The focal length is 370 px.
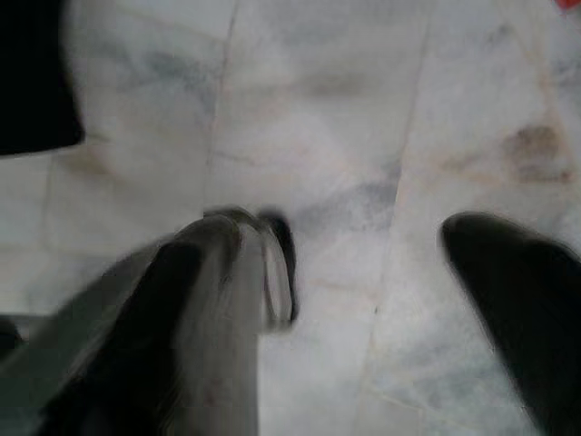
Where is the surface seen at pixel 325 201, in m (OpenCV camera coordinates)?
(0.051, -0.019, 0.602)

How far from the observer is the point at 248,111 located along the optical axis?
60.0cm

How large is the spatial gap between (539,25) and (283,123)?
427mm

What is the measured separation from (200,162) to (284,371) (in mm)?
381

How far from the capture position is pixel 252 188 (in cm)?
60.6

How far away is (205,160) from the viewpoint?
23.91 inches

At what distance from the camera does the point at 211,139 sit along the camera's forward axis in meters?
0.605

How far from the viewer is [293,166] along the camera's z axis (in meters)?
0.601

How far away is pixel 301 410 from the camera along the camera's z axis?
24.74 inches

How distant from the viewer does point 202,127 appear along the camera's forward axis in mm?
605

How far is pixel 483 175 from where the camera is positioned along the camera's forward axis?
59.2 cm

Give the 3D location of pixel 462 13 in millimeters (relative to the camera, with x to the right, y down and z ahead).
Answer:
(264, -314, 576)

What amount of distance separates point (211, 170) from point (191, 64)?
17.6cm

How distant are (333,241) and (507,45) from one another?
1.354ft

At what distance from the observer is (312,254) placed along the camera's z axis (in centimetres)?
60.9

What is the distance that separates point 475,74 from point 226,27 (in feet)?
1.332

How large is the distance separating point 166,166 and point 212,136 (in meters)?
0.093

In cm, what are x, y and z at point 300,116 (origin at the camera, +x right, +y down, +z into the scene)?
(1.0, -15.6, 59.6)
